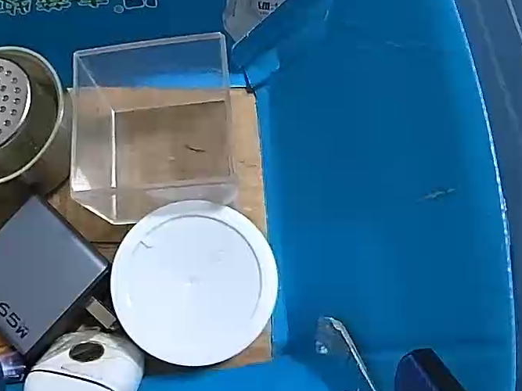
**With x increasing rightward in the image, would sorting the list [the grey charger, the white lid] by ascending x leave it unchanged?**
yes

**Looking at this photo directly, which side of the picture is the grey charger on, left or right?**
left

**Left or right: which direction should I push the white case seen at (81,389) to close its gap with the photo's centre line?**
right

